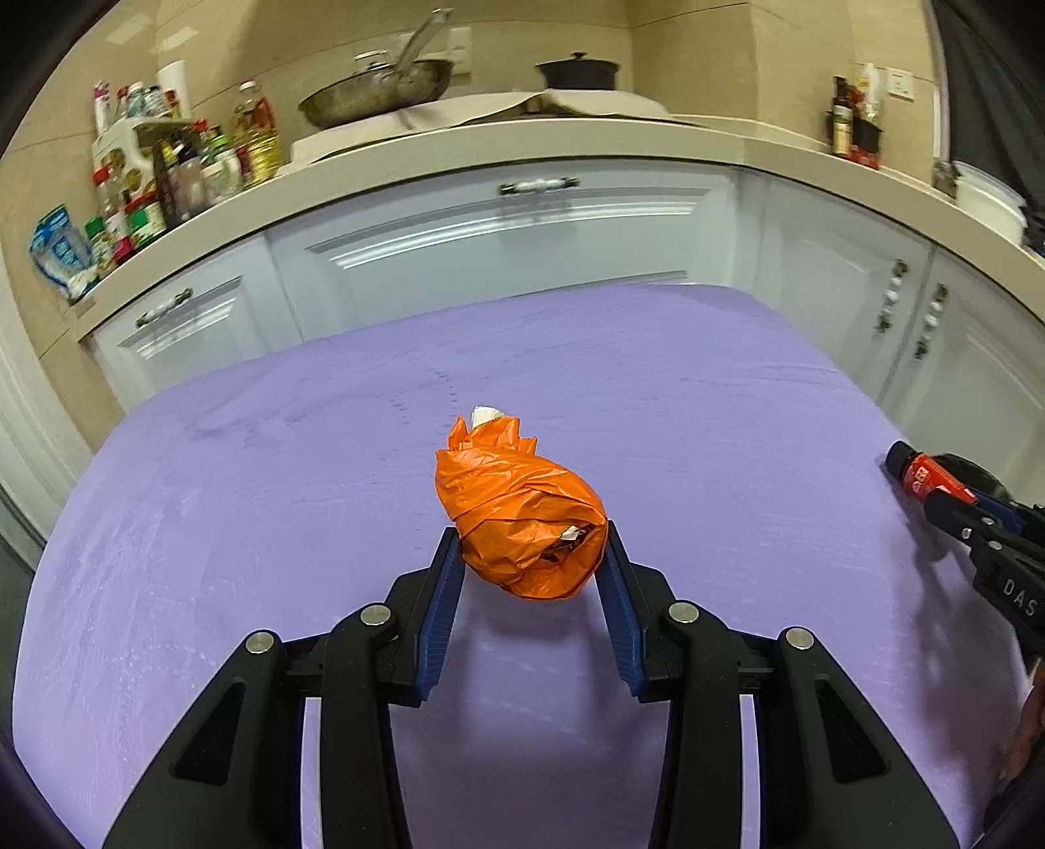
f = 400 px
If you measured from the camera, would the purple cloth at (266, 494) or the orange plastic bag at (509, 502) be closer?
the orange plastic bag
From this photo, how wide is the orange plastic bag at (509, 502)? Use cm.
3.8 centimetres
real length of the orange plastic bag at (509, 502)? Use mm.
53 millimetres
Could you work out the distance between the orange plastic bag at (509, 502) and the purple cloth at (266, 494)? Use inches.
7.4 inches
